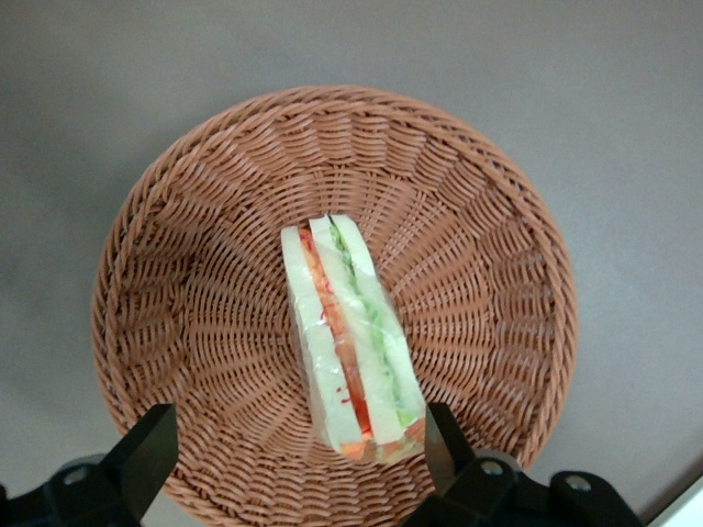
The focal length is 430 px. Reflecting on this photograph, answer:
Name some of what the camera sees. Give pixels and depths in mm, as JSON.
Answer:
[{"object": "basket", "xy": [198, 286], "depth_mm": 294}, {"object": "sandwich", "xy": [348, 342], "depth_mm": 211}]

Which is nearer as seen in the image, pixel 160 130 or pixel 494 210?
pixel 494 210

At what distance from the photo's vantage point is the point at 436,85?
0.942 ft

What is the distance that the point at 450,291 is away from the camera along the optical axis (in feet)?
0.96

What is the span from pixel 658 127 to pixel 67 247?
422 millimetres

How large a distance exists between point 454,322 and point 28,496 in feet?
0.80

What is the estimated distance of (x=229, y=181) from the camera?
271 mm

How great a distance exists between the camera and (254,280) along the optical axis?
0.29 m

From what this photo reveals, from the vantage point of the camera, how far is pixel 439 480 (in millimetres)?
126

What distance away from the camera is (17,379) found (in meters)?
0.32

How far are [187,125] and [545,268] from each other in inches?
9.92

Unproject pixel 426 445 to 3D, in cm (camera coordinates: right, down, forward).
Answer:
(2.5, 6.0, 14.4)

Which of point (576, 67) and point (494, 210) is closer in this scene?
point (494, 210)

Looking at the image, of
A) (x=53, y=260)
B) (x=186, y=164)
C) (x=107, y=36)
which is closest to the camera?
(x=186, y=164)

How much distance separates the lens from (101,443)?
0.32 meters

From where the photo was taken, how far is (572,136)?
0.957 feet

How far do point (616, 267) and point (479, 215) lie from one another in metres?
0.12

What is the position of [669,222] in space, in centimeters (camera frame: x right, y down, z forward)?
(22.3, -3.3, 29.9)
